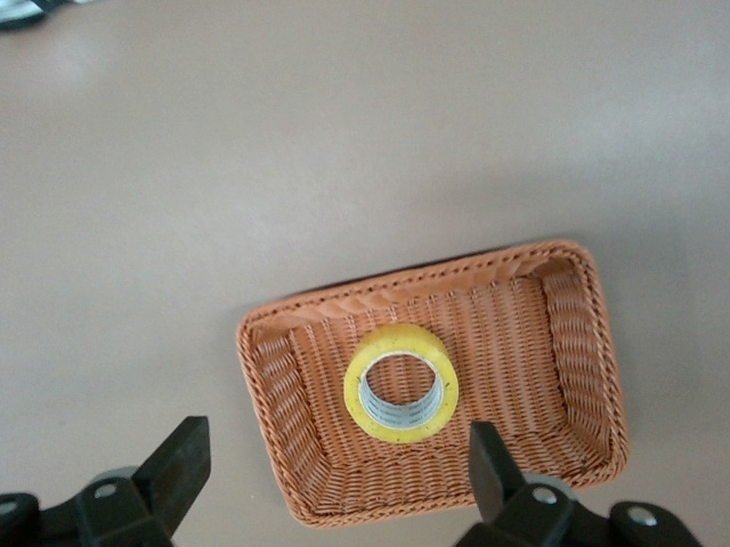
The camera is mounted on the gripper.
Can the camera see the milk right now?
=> no
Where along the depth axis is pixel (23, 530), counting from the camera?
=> 9.5 cm
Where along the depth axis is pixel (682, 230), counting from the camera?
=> 44.3 cm
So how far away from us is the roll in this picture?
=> 48.7 cm
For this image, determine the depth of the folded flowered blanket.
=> not visible
